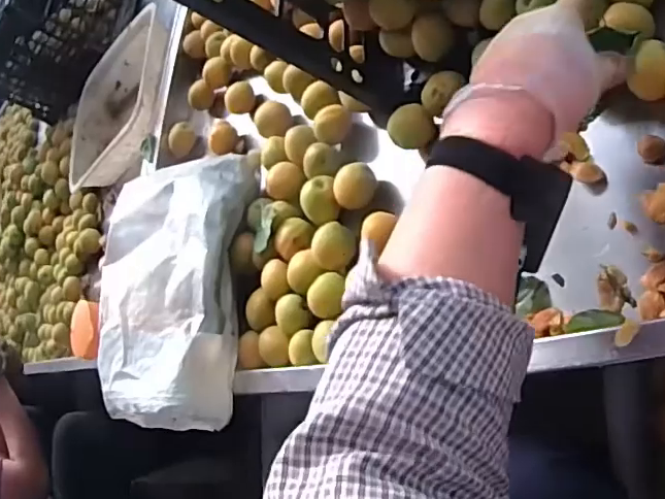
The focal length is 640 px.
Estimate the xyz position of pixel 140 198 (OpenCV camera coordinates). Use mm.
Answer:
(-251, -55, 785)

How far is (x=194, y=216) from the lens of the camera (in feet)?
2.41

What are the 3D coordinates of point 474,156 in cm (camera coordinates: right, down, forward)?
(7.5, -4.9, 32.9)

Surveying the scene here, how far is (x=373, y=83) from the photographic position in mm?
632

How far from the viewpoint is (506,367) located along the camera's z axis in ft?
1.00

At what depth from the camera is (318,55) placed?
0.60 meters

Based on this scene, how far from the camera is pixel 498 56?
0.37 metres

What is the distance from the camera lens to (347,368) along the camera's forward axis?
296 mm

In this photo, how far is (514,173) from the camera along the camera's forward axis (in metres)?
0.33

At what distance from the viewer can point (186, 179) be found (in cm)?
77.0

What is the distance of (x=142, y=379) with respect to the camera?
2.280 ft
